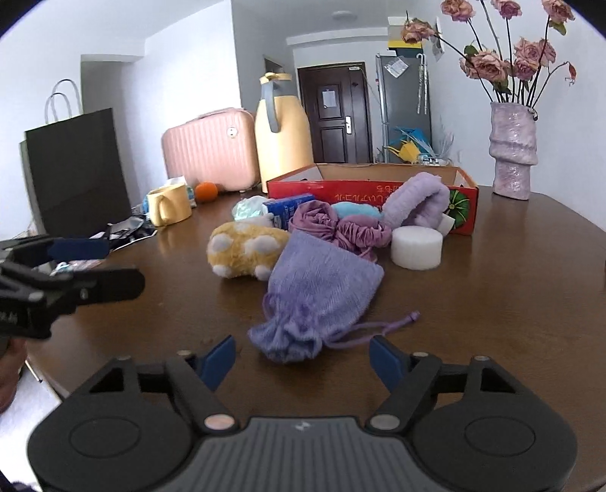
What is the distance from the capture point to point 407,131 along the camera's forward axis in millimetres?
2346

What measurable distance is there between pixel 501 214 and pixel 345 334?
432mm

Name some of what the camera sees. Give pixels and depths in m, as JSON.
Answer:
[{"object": "red cardboard box", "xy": [363, 189], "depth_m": 0.372}, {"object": "lilac fluffy roll", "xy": [416, 200], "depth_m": 0.298}, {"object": "white sponge puck", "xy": [416, 248], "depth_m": 0.269}, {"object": "yellow plush toy", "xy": [242, 249], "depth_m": 0.274}, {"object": "lilac drawstring pouch", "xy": [322, 295], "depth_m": 0.194}, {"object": "black paper bag", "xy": [76, 170], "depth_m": 0.439}]

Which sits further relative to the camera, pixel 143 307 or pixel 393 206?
pixel 393 206

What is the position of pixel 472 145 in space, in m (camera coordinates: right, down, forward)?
(1.001, -0.759, 1.331)

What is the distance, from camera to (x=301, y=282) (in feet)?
0.657

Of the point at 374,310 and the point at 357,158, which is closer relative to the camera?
the point at 374,310

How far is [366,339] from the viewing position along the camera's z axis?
0.197m

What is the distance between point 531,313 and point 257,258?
26.5 cm

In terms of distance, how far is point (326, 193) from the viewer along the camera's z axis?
39.7 centimetres

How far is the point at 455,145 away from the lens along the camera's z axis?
5.615 feet

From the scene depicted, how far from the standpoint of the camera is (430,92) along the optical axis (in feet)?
7.498

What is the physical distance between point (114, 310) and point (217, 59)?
313.0 centimetres

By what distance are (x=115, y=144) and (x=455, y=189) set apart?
28.51 inches

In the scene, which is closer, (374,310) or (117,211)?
(374,310)

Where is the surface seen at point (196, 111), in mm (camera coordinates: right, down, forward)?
(-1210, -1803, 2597)

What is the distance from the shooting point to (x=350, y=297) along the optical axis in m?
0.203

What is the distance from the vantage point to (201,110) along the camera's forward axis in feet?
8.482
